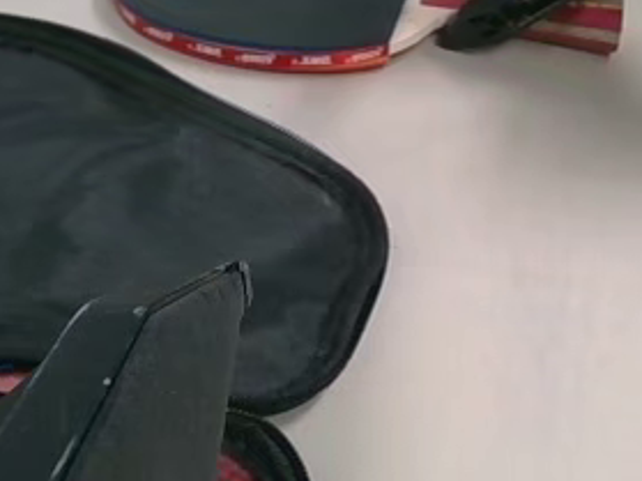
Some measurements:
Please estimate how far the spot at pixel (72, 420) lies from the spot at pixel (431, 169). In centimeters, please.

30.0

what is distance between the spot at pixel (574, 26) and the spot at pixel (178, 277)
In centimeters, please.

23.4

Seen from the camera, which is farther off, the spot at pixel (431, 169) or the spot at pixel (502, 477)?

spot at pixel (431, 169)

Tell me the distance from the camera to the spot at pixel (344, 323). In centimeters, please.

29.7

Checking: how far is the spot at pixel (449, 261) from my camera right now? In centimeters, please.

32.4

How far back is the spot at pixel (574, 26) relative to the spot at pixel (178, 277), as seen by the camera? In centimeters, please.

11.8

